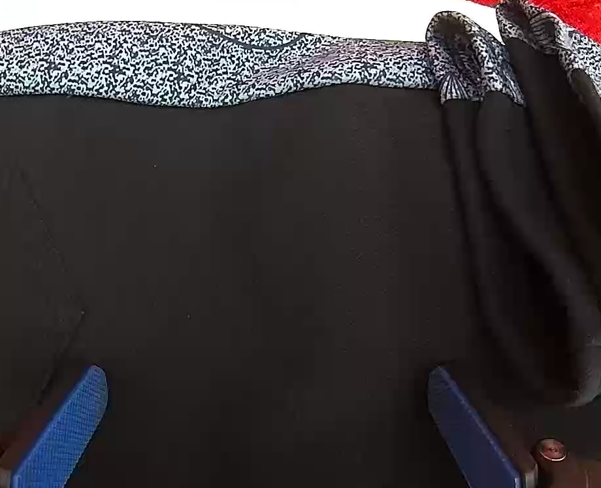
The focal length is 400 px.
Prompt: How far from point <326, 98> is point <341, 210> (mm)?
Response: 50 mm

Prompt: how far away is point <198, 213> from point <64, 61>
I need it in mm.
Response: 94 mm

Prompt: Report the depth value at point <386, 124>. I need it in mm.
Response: 158 mm

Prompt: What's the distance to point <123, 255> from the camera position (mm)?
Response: 128 mm

